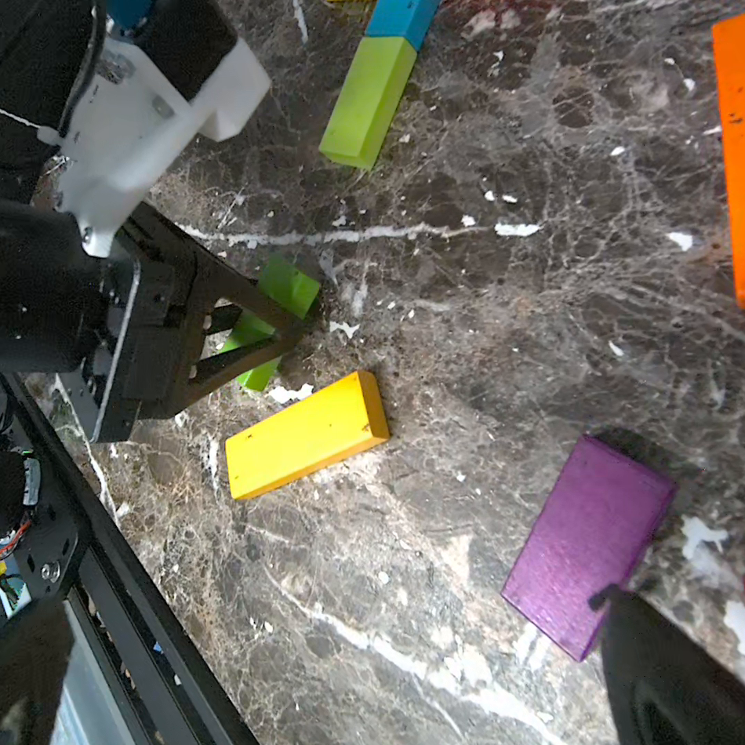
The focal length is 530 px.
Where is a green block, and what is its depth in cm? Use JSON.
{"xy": [376, 80], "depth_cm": 26.9}
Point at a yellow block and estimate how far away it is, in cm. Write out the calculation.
Position in the image: (334, 423)
Edge pixels: (290, 406), (317, 469)
Size in pixels = sqrt((317 - 290)^2 + (469 - 406)^2) = 69 px
Real size: about 3.0 cm
Distance = focal length * real size / size in pixels = 530 * 3.0 / 69 = 23.0 cm
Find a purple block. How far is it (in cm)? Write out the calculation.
Position in the image: (611, 498)
Edge pixels: (538, 628), (631, 460)
Size in pixels = sqrt((631 - 538)^2 + (628 - 460)^2) = 192 px
Real size: about 5.8 cm
Distance = focal length * real size / size in pixels = 530 * 5.8 / 192 = 16.0 cm
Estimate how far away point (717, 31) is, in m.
0.17
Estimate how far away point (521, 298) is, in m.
0.21
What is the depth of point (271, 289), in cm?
26.5
